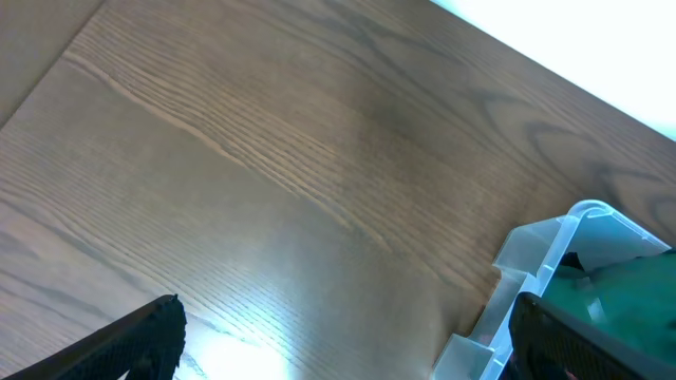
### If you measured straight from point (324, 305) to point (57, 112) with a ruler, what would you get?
42.8 cm

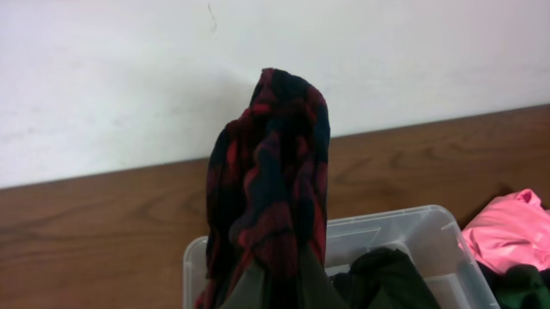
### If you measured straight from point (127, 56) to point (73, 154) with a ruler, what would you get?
25.1 cm

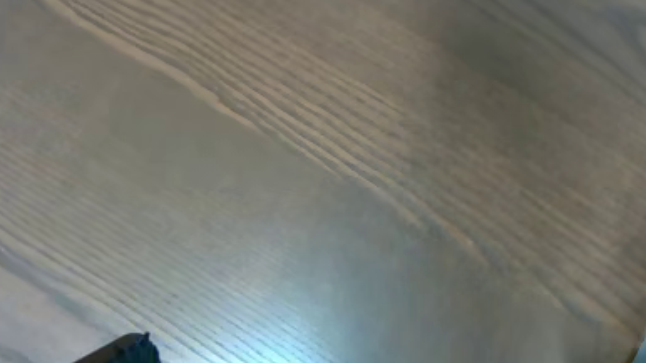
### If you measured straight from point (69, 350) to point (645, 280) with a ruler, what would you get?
46.8 cm

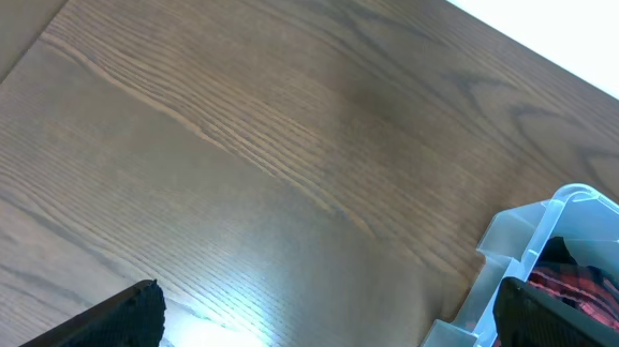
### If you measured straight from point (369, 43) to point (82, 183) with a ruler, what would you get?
42.2 cm

